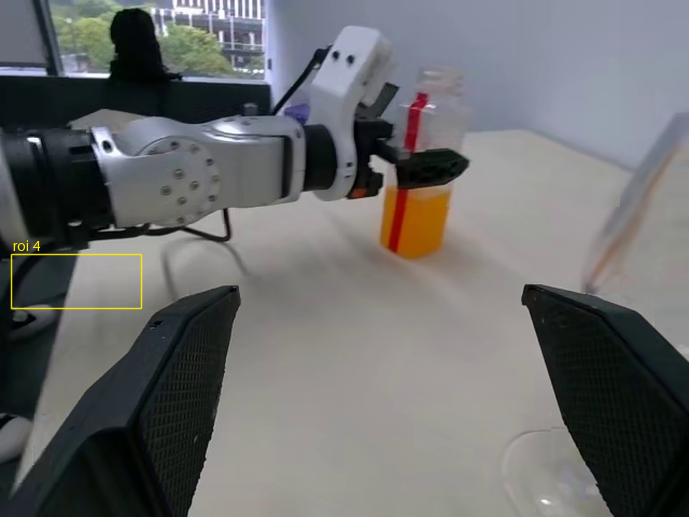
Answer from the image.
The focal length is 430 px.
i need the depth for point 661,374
6.3 cm
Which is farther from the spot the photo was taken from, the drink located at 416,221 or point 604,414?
the drink located at 416,221
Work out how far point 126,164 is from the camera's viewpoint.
23.8 cm
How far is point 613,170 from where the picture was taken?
68.7 cm
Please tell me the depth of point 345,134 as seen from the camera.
31.1 cm
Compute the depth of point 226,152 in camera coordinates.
27.0 cm
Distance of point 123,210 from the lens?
24.7 cm
